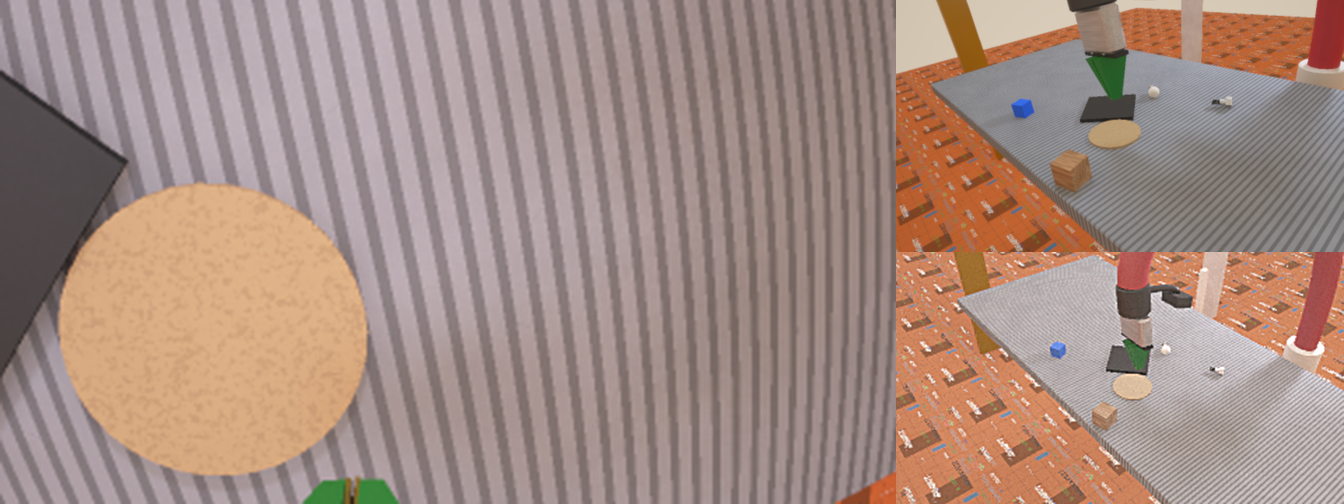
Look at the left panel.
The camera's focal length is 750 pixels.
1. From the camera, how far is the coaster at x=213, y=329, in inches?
approximately 8.1 in
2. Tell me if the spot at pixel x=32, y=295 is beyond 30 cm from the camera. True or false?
false
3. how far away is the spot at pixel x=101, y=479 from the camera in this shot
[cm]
approximately 21.5 cm
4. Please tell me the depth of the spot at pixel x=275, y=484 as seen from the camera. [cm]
approximately 22.8 cm
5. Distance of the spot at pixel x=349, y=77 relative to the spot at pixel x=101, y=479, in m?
approximately 0.147 m
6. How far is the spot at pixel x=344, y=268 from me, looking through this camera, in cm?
approximately 21.0 cm
